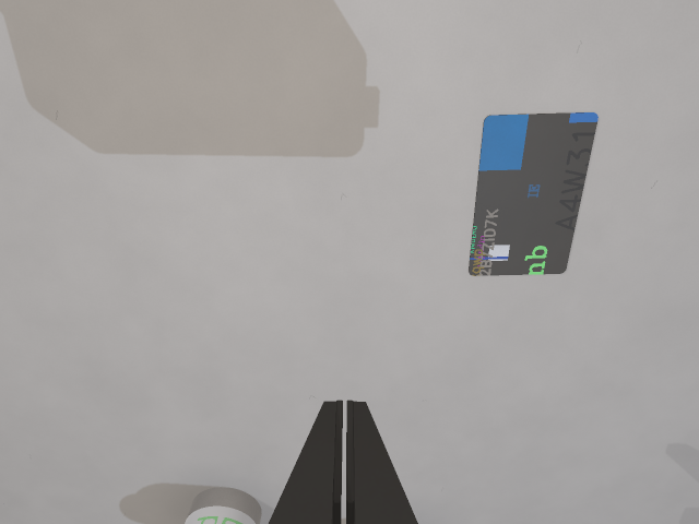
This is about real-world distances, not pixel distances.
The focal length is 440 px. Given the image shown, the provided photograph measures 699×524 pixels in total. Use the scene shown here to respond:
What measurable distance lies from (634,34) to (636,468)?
0.29m

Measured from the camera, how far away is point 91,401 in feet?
0.95

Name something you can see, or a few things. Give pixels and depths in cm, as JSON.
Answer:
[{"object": "card", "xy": [529, 191], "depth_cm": 22.5}]

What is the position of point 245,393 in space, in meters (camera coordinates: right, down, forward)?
(-0.068, 0.085, 0.285)

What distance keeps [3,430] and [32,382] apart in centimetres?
5.3

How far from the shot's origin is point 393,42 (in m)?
0.20

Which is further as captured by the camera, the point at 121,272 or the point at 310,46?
the point at 121,272

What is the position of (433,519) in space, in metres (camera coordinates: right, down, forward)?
(0.065, 0.199, 0.341)

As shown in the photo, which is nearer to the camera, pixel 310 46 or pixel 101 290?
pixel 310 46

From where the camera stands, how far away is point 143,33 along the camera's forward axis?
0.19 m

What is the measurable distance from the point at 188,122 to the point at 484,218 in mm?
156

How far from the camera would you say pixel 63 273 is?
24.7 centimetres

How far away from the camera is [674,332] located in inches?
10.38

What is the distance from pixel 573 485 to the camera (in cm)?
32.3

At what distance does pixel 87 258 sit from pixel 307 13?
17.2cm

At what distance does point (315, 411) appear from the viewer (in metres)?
0.29

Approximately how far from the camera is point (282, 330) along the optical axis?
264 millimetres

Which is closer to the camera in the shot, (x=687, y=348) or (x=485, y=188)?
(x=485, y=188)
